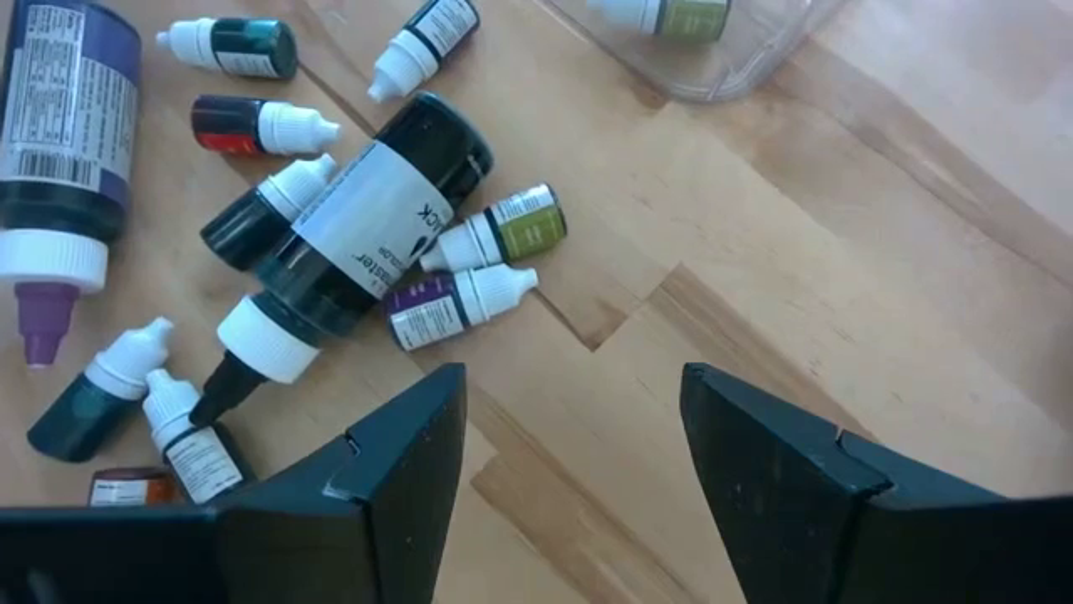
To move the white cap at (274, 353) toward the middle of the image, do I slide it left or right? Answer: right
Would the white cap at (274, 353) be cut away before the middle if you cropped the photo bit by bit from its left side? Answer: yes
